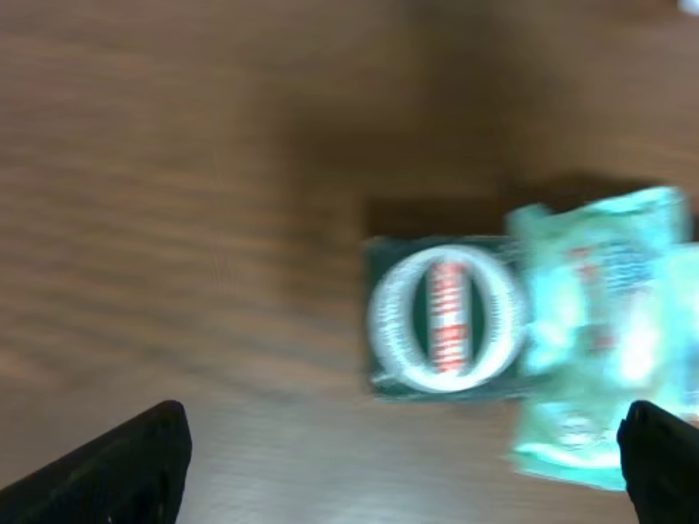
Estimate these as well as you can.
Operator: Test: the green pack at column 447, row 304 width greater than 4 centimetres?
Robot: yes
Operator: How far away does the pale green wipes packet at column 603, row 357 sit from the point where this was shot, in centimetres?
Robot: 17.7 centimetres
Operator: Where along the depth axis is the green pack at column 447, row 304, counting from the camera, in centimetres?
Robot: 18.2 centimetres
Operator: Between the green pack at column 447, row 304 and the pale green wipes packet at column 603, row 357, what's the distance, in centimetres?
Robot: 6.1 centimetres
